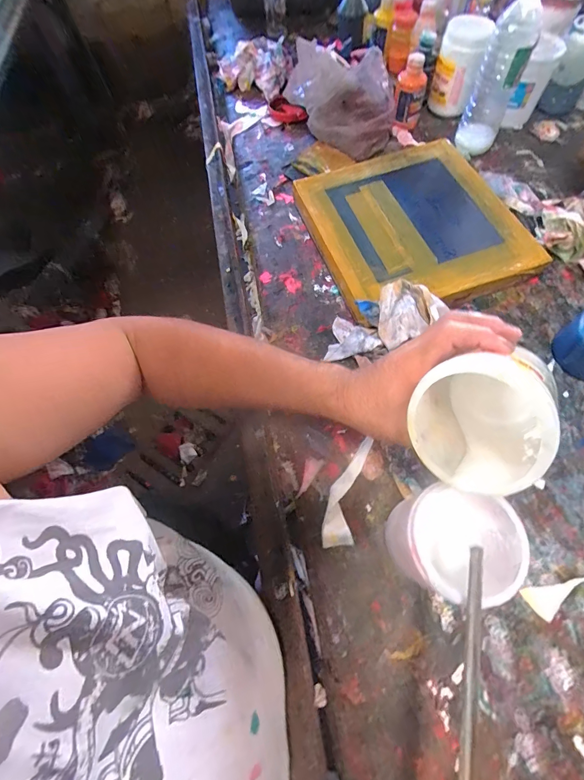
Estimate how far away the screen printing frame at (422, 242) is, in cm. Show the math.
Edges: (294, 184), (550, 261)
True size ≈ 47.2 cm
Size in pixels = sqrt((550 - 294)^2 + (261 - 184)^2) = 267 px
Focal length ≈ 360 px
Depth = focal length * true size / size in pixels = 360 * 47.2 / 267 = 63.6 cm
